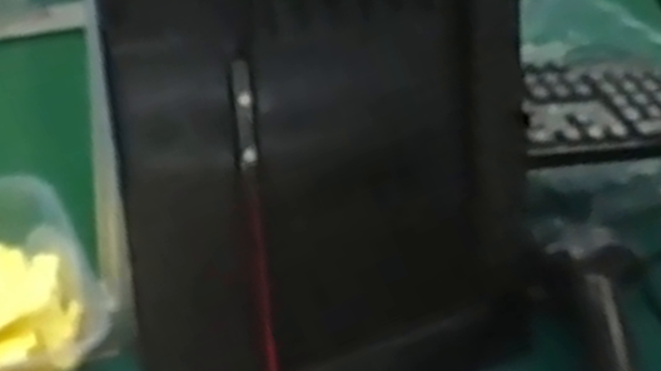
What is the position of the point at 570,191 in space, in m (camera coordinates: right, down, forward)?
(0.177, 0.004, 0.688)

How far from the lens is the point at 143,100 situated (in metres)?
0.41

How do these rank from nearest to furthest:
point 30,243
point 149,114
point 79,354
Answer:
point 149,114 → point 79,354 → point 30,243

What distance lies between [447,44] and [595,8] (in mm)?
375

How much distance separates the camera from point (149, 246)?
43.1 centimetres

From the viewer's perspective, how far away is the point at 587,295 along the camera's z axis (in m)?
0.54

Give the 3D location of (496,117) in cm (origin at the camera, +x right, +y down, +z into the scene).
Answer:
(9.4, -3.9, 52.4)

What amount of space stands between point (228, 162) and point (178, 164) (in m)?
0.03

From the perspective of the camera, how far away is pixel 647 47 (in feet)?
2.64

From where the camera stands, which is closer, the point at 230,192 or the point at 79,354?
the point at 230,192

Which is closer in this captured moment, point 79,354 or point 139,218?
point 139,218

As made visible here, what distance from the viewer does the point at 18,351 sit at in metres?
0.49

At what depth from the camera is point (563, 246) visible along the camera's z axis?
57.0cm

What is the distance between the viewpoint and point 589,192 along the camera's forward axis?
68.4cm

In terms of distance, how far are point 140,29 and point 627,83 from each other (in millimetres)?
403

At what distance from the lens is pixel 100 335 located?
1.668 ft

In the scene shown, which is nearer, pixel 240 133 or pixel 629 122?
pixel 240 133

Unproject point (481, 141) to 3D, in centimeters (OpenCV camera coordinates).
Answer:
(8.5, -2.5, 52.5)

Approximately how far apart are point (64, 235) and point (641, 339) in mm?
364

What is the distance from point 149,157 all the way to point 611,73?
15.73 inches

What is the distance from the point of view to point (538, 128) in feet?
2.10

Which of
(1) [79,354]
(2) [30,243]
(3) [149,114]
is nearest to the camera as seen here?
(3) [149,114]

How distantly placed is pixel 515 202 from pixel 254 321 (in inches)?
6.76
